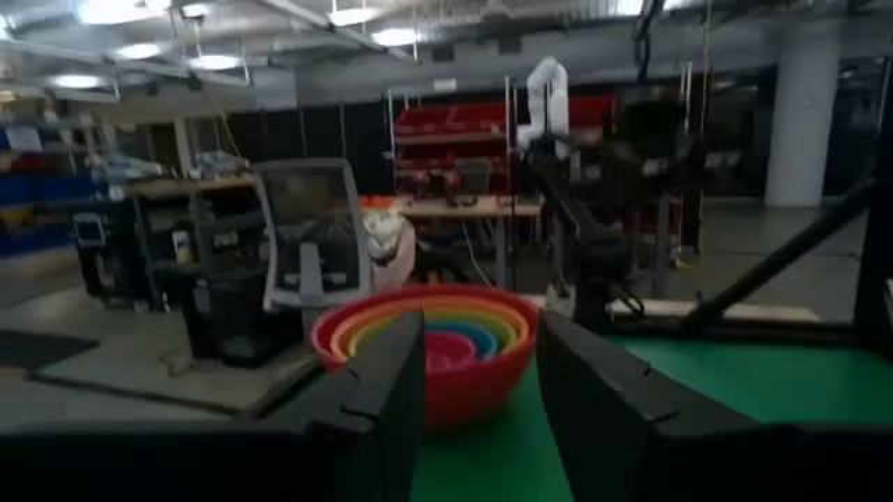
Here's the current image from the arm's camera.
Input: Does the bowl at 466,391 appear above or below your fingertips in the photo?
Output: Below.
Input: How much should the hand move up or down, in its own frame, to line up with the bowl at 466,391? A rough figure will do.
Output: Down 0.21m.
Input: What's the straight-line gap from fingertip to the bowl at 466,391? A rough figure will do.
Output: Approximately 0.33m.
